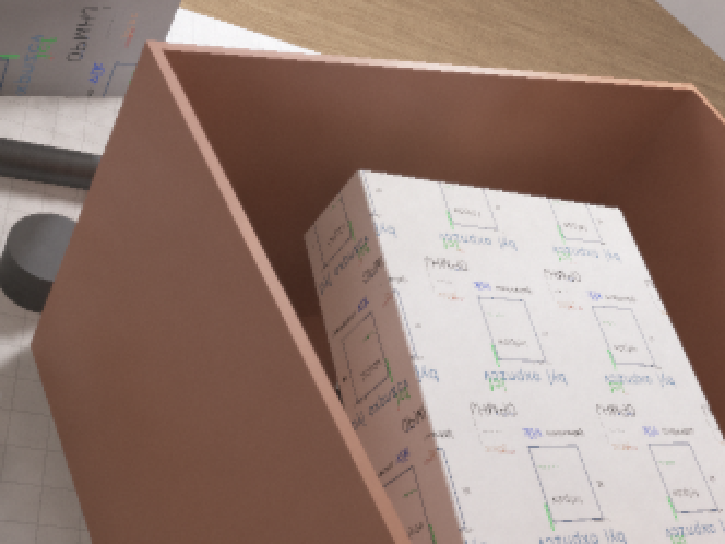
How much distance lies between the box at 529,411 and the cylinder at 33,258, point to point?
291 millimeters
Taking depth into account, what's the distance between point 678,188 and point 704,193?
19 millimeters
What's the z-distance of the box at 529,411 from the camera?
421 millimeters
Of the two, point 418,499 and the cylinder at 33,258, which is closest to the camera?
point 418,499
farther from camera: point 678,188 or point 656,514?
point 678,188
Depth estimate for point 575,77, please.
556 millimeters
